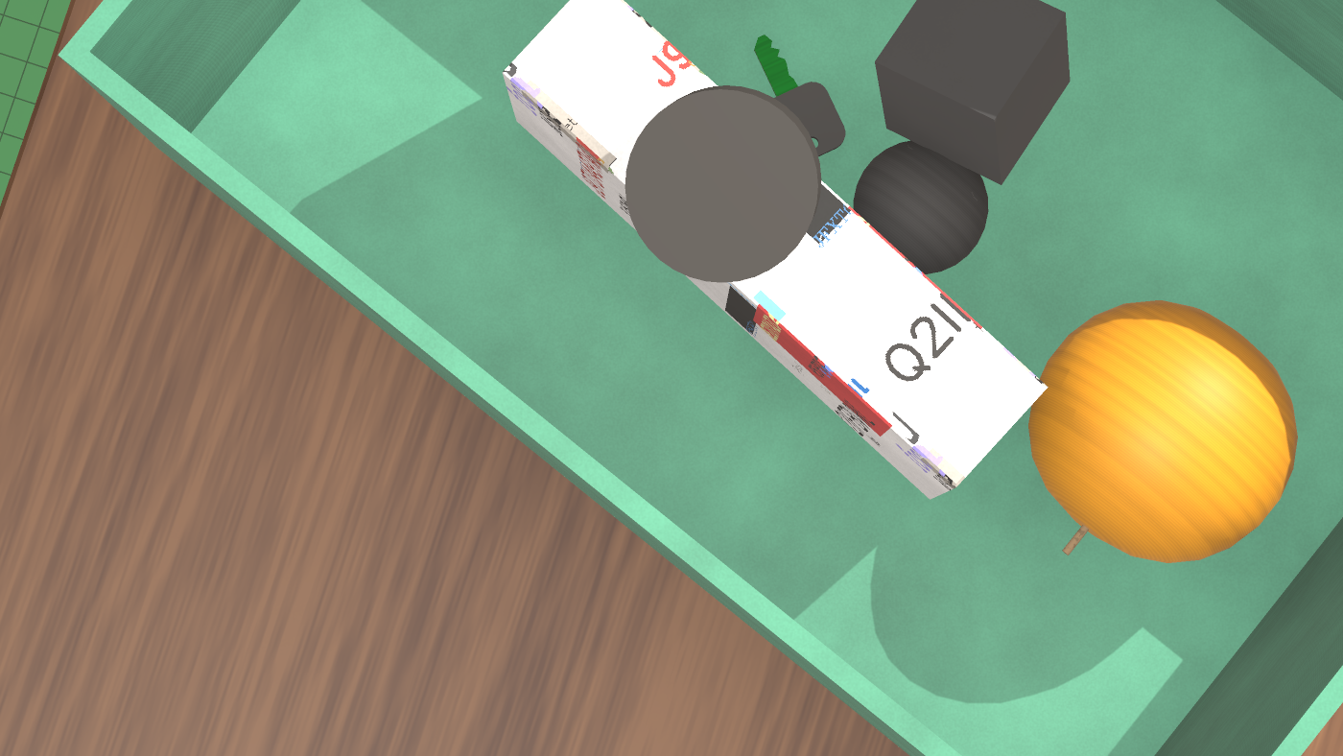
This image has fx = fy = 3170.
what is distance of the block near (975, 78) to the camera
(in inches)
37.6
how wide would u say the cap near (723, 183) is
(in inches)
2.2
From the camera, how far is the ball near (923, 205)? (in inches)
38.8
Please determine how far apart the box near (815, 295) and the ball near (923, 205) are. (in inches)
2.8
